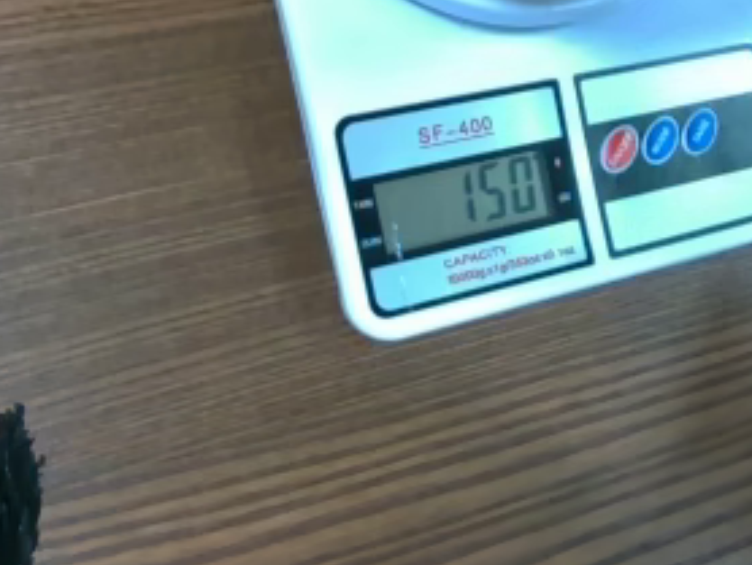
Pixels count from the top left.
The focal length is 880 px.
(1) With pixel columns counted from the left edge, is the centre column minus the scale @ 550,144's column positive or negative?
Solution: negative
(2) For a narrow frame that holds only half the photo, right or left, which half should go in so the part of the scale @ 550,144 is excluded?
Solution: left
